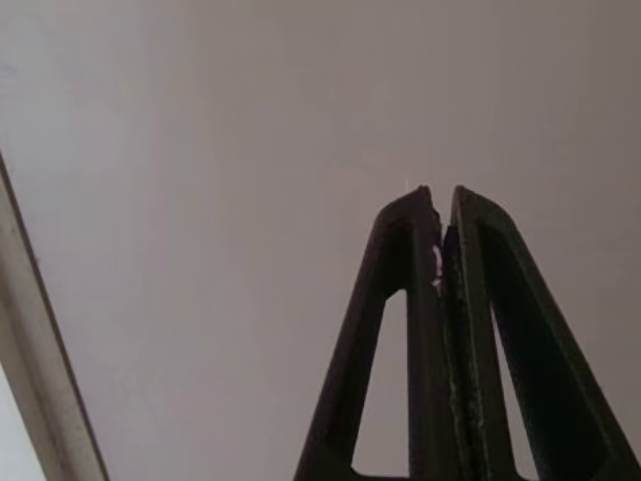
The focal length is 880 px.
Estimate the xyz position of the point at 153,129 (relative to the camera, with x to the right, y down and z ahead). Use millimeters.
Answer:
(-104, -70, 559)

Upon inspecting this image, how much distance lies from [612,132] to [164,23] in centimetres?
29.3

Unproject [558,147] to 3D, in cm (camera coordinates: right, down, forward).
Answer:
(15.9, -6.2, 57.3)

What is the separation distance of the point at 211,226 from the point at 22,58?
16.0 cm

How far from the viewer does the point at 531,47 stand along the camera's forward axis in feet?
1.750

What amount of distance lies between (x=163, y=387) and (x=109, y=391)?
42 mm

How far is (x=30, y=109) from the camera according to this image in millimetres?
551

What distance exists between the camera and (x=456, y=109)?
556 mm

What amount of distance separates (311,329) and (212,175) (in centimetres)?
14.8

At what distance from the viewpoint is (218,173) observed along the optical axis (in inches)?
22.79

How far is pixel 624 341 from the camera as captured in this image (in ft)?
2.203

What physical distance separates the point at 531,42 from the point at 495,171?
0.091m

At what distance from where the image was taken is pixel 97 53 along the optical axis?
53.1cm

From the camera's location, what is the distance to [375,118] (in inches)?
21.98

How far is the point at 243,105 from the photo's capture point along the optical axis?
55.2 cm

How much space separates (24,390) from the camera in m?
0.664

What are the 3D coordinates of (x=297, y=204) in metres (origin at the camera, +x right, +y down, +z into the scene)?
(-0.014, -0.024, 0.593)
